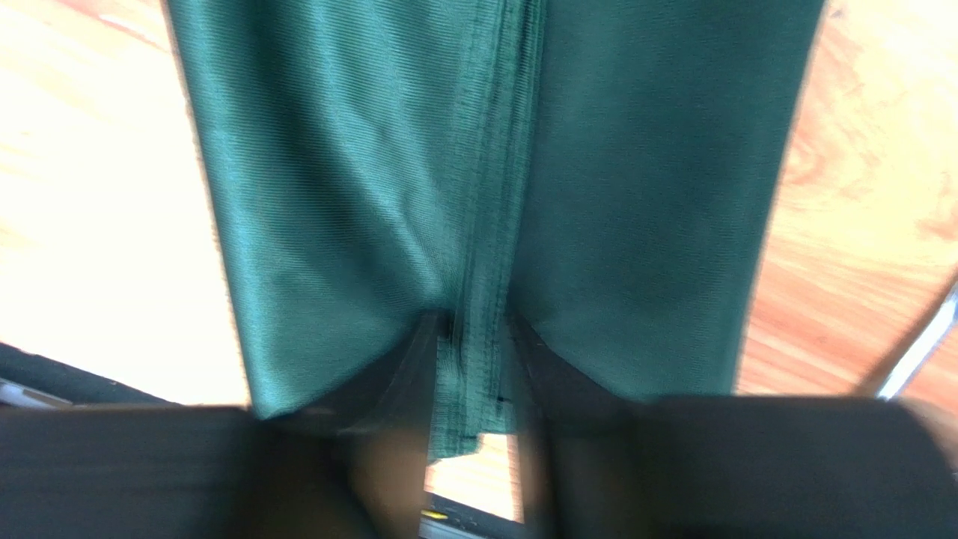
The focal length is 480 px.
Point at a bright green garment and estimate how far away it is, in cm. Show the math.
Pixel: (474, 152)
Endpoints: (218, 228), (763, 228)
Span in the image = 763 - 218 = 545 px
True span ≈ 15.5 cm
Distance = focal length * true span / span in the image = 480 * 15.5 / 545 = 13.7 cm
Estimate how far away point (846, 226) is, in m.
0.138
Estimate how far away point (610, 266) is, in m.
0.138
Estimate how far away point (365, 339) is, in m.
0.147
